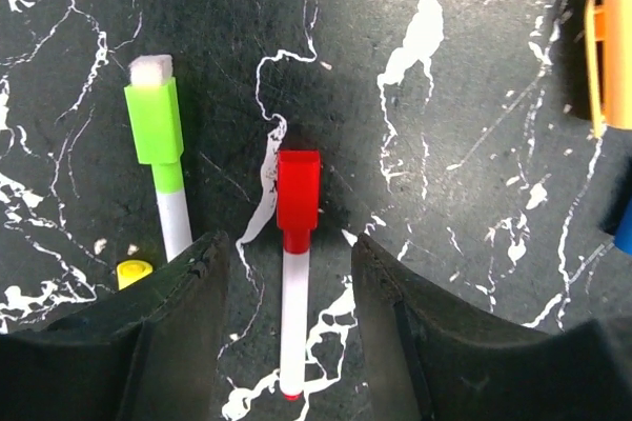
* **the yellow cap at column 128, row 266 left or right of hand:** left
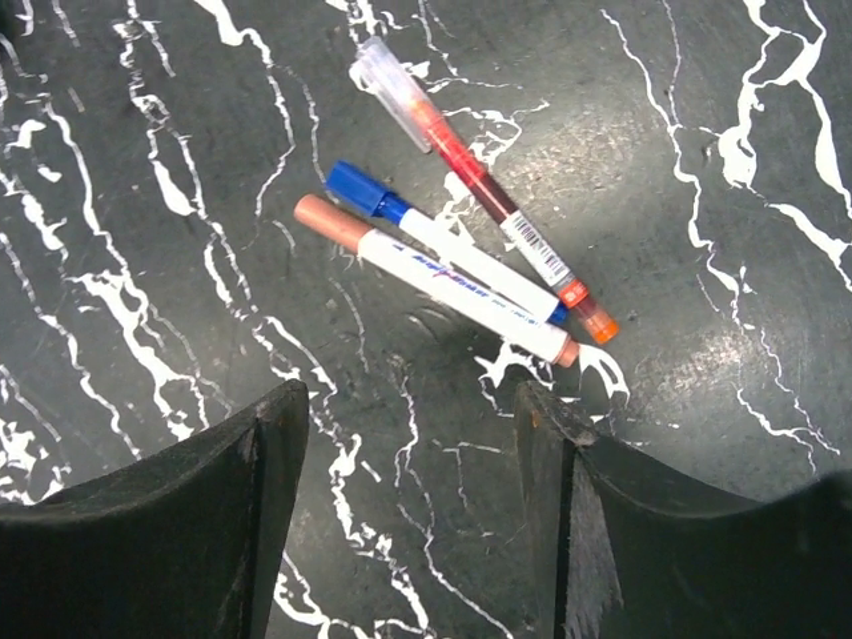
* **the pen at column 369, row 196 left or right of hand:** left
